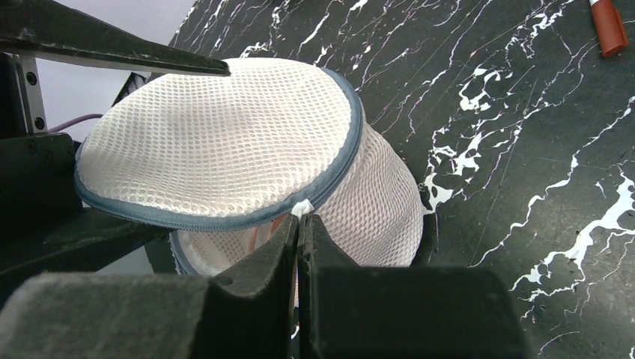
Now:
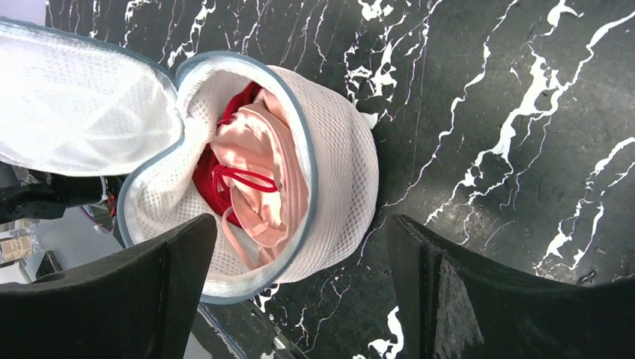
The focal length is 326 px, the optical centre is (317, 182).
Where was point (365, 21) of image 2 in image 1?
[461, 110]
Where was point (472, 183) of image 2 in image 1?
[537, 280]
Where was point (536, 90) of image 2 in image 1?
[621, 208]
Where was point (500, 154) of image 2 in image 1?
[573, 259]
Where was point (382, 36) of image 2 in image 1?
[474, 126]
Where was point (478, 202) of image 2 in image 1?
[540, 301]
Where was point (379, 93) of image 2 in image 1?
[459, 173]
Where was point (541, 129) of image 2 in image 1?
[622, 246]
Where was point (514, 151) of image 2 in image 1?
[589, 259]
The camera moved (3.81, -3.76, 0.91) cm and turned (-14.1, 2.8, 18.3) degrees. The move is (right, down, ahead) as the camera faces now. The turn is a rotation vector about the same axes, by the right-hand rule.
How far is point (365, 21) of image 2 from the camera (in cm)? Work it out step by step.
Match in image 1: (461, 110)
Lens distortion: small
Corrected for the turn = (461, 110) rotated by (14.1, -2.8, -18.3) degrees = (411, -22)
Shift in x = 411 − 365 = 46 px
Pixels from centre = 411 − 317 = 94 px
Depth = (focal length × move right − pixels from centre × move ahead) / shift = (326 × 3.81 − 94 × 0.91) / 46 = (1242.06 − 85.54) / 46 = 1156.52 / 46 = 25.1 cm
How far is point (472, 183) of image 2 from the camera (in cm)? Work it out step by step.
Match in image 1: (537, 280)
Lens distortion: small
Corrected for the turn = (537, 280) rotated by (14.1, -2.8, -18.3) degrees = (518, 130)
Shift in y = 130 − 183 = -53 px
Pixels from centre = 130 − 182 = -52 px
Depth = (focal length × move down − pixels from centre × move ahead) / shift = (326 × (-3.76) − (-52) × 0.91) / (-53) = (-1225.76 − (-47.32)) / (-53) = -1178.44 / (-53) = 22.2 cm
